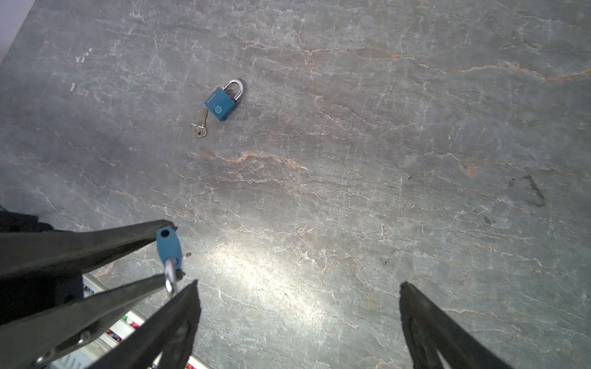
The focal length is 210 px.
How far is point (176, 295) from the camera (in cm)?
9.0
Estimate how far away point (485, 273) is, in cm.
26.8
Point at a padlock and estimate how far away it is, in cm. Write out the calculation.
Position in the image: (220, 104)
Opposite edges: (212, 113), (240, 81)
Apparent size = √((240 − 212)² + (113 − 81)²) = 43 px
Physical size ≈ 6.3 cm
Depth = focal length × physical size ÷ apparent size = 210 × 6.3 ÷ 43 = 30.8 cm
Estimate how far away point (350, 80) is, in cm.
30.9
